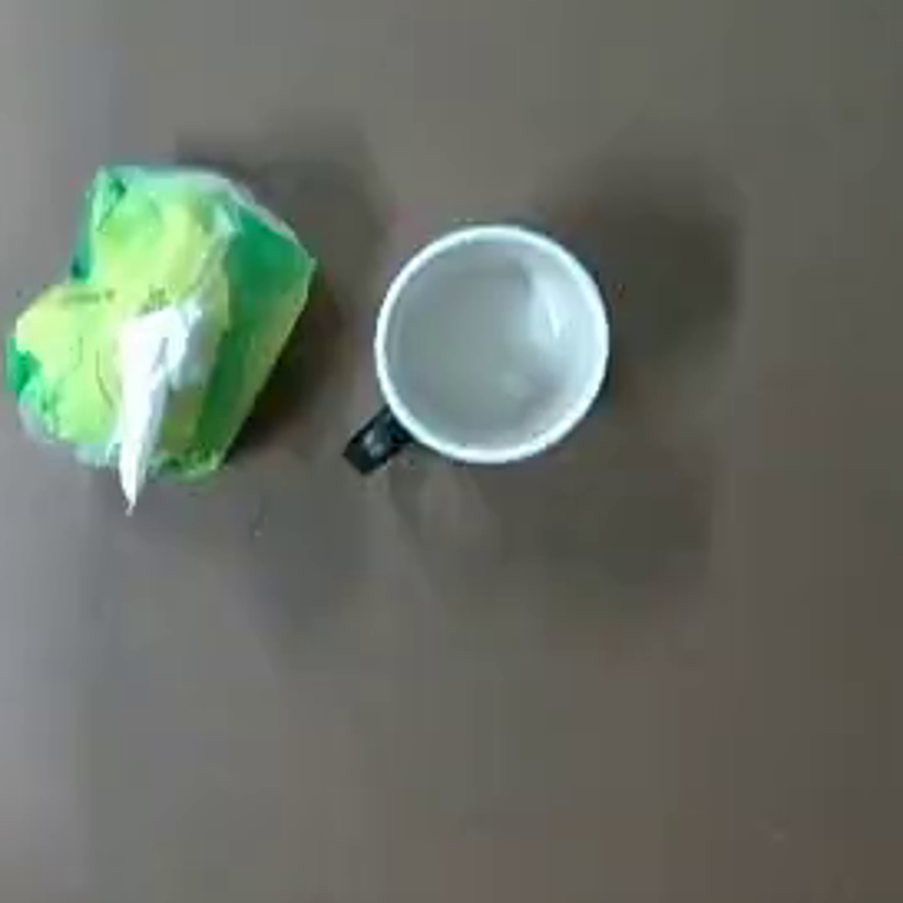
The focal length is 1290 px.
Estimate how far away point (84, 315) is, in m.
0.545
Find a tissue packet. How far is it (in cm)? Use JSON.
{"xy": [140, 362], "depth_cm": 52.6}
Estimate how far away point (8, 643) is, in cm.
63.8
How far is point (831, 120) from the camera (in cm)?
58.0
